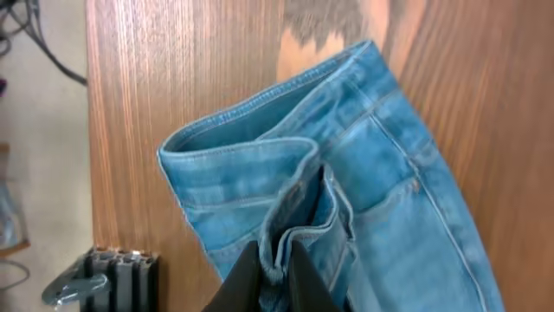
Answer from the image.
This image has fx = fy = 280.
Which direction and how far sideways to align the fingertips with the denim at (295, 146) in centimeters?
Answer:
Right by 1.2 cm
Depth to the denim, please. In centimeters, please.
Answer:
18.3 cm
